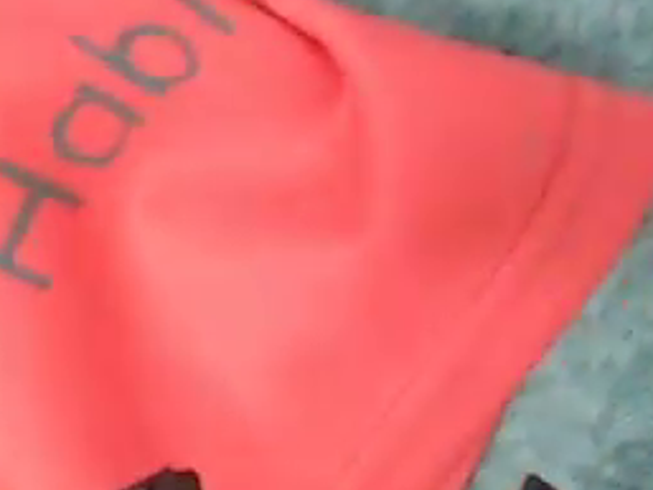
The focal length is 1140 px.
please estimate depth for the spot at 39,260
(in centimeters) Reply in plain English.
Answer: The estimated depth of the spot at 39,260 from the camera is 18.4 cm.
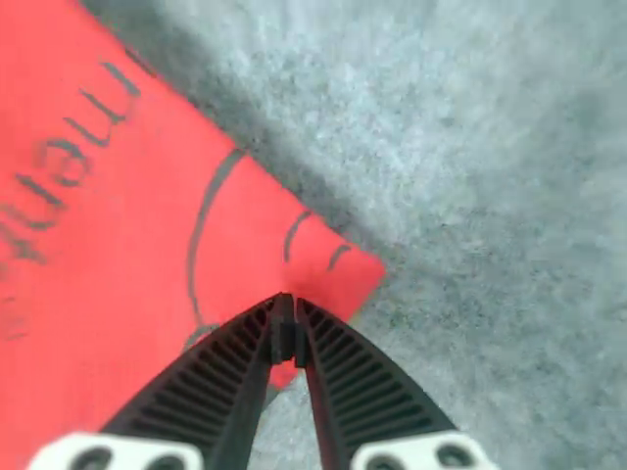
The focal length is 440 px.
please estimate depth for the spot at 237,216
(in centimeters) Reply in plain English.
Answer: The estimated depth of the spot at 237,216 from the camera is 13.1 cm.
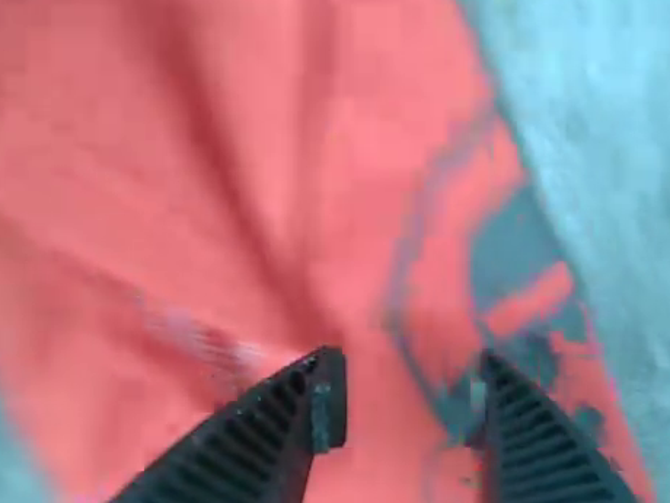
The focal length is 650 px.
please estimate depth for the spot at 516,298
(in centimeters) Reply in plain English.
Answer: The estimated depth of the spot at 516,298 from the camera is 16.3 cm.
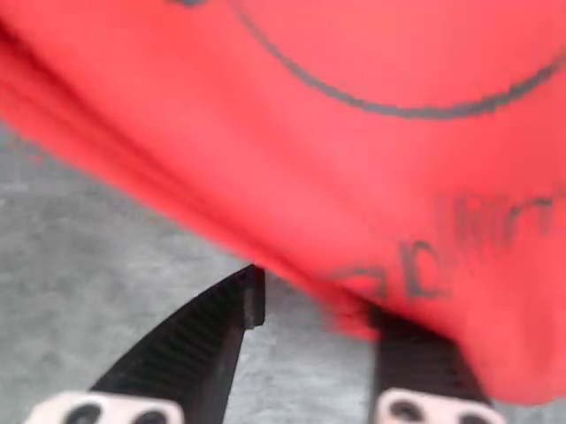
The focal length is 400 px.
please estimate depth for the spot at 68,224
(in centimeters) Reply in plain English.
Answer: The estimated depth of the spot at 68,224 from the camera is 11.3 cm.
